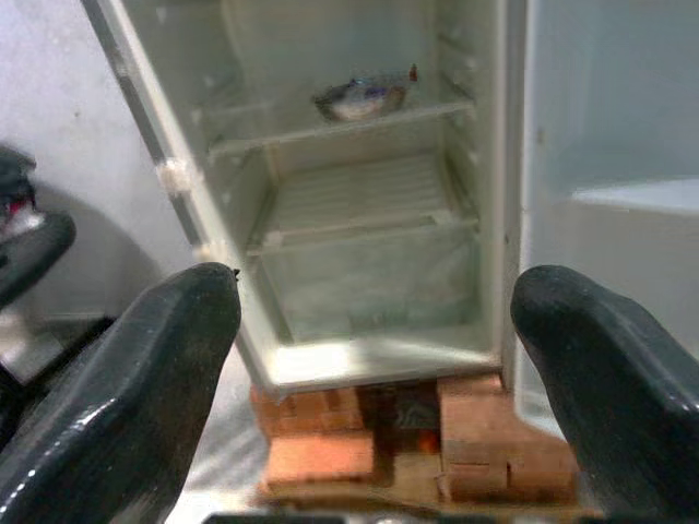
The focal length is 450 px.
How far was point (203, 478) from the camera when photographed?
923 mm

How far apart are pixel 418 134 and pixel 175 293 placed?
840mm

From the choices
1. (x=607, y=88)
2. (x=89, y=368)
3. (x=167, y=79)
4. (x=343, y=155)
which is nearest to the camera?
(x=89, y=368)

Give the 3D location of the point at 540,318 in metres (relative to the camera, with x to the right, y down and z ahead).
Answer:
(0.037, 0.011, 0.087)

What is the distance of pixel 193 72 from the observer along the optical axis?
607 millimetres

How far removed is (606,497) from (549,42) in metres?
0.35

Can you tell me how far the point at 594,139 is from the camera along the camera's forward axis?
382mm

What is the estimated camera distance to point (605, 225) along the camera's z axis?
0.40 m

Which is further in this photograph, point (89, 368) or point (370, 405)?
point (370, 405)

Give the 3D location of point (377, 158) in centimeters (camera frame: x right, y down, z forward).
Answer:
(5.2, -20.5, 87.4)

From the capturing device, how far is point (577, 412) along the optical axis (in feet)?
0.26

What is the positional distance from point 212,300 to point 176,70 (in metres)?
0.57

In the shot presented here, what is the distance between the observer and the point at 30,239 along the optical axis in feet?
3.02

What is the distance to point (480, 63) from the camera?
545mm

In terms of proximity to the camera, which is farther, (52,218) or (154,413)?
(52,218)

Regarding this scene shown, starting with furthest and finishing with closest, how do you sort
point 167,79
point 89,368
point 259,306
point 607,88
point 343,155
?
point 343,155
point 259,306
point 167,79
point 607,88
point 89,368

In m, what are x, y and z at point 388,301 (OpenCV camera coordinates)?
(0.065, 0.069, 0.781)

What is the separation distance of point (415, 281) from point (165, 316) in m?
0.70

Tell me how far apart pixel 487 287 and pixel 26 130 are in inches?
42.13

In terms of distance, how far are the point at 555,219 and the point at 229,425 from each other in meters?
0.87

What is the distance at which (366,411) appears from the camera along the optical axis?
0.88 meters

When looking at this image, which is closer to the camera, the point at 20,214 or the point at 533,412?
the point at 533,412

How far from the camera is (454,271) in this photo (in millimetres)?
738
